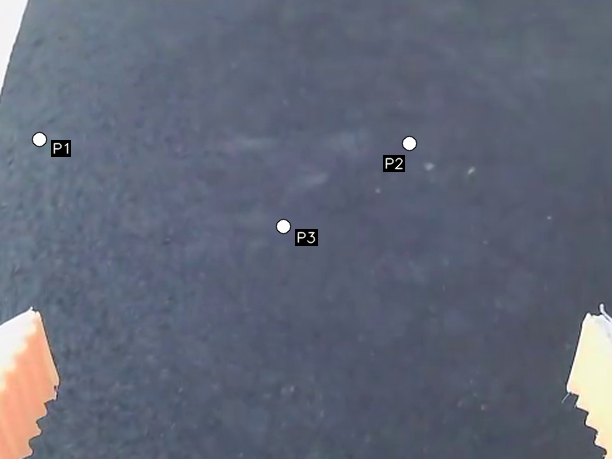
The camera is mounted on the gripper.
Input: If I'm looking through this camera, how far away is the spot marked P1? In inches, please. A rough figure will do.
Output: 17
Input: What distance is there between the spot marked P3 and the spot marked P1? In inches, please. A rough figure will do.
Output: 7
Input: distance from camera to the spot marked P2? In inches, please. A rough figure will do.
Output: 17
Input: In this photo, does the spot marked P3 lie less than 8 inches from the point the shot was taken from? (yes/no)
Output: no
